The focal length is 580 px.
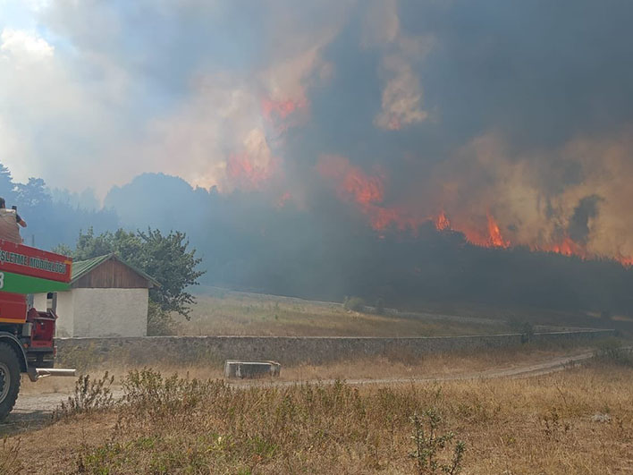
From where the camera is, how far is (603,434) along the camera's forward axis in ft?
33.6

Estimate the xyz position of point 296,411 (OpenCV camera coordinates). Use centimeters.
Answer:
(-35, 300, 1005)

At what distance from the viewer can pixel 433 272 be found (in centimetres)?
7731

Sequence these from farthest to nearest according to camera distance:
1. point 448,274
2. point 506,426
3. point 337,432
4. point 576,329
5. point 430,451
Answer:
point 448,274 → point 576,329 → point 506,426 → point 337,432 → point 430,451

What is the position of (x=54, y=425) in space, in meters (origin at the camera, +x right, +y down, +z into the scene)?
(-4.62, 3.31, 10.13)

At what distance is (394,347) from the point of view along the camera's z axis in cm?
3311

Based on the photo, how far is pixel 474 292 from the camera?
7257 centimetres

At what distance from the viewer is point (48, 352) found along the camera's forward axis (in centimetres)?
1247

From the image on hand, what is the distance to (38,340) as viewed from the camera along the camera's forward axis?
12366mm

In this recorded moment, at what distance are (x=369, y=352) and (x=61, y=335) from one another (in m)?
15.9

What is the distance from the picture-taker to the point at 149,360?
80.7 ft

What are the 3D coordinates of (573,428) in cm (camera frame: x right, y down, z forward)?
(469, 350, 1083)

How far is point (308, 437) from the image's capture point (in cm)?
866

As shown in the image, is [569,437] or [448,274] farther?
[448,274]

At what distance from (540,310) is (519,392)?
6060 cm

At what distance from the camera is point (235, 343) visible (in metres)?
27.8

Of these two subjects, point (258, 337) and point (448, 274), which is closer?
point (258, 337)

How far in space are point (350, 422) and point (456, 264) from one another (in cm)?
6882

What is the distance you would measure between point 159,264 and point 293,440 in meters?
30.8

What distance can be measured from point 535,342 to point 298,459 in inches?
1689

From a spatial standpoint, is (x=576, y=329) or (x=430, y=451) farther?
(x=576, y=329)

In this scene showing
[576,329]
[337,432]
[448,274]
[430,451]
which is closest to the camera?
[430,451]

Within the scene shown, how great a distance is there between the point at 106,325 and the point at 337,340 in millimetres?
11755
